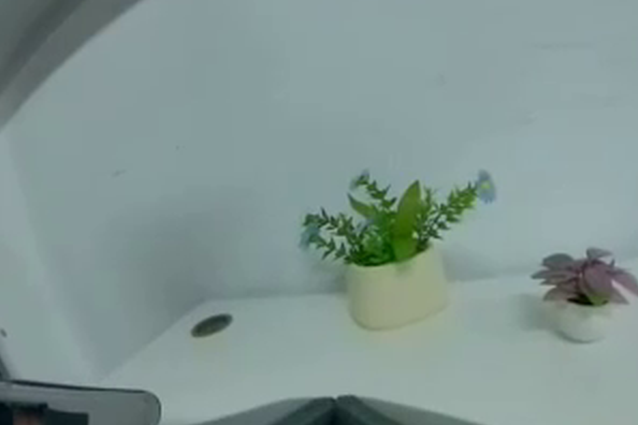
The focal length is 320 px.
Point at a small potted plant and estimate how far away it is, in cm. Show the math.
Pixel: (387, 239)
Edges: (346, 279), (490, 178)
Apparent size = sqrt((490 - 346)^2 + (279 - 178)^2) = 176 px
True size: about 19.1 cm
Depth = focal length * true size / apparent size = 320 * 19.1 / 176 = 34.7 cm
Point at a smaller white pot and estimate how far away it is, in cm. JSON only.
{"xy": [576, 323], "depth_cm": 24.1}
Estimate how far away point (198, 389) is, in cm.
33.2
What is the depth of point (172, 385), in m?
0.349
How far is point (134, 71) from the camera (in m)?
0.502
